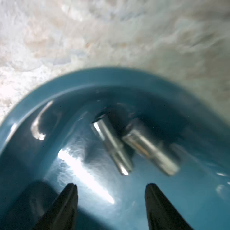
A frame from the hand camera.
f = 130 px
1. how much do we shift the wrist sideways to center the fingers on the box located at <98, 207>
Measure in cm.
1.3 cm left.
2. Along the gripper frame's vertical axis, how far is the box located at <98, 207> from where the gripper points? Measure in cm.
4.6 cm down.
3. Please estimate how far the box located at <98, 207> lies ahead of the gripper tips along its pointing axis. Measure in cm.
Approximately 1.4 cm.
